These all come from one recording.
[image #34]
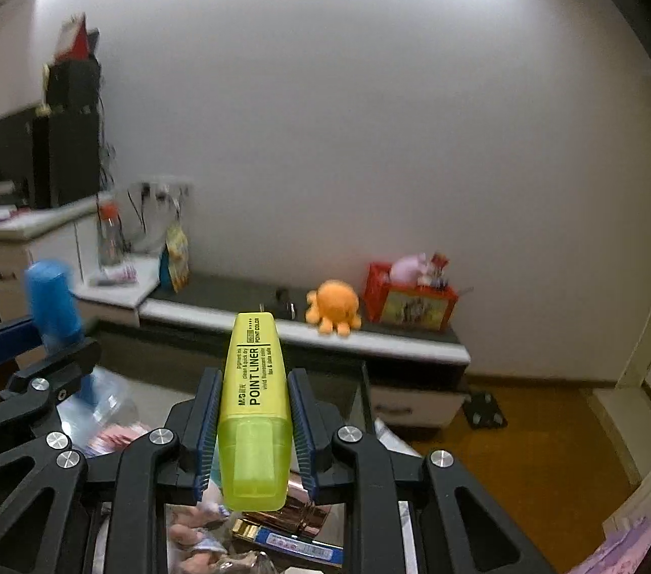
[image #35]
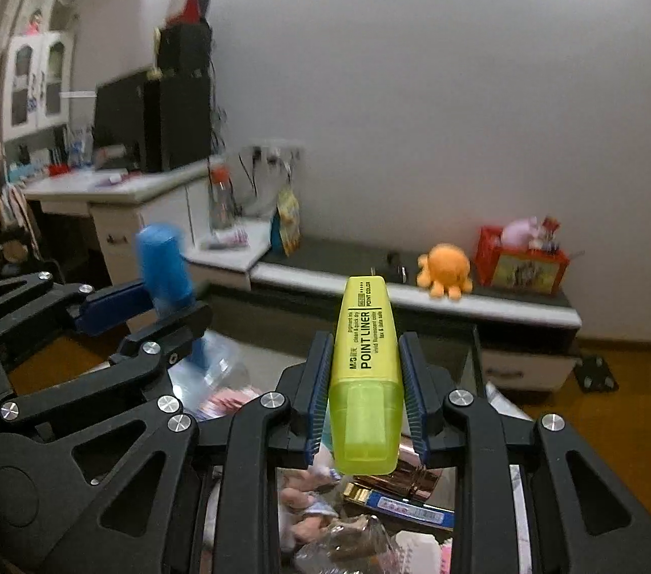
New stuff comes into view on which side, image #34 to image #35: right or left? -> Left.
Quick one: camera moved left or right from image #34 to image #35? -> Left.
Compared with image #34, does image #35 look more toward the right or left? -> Left.
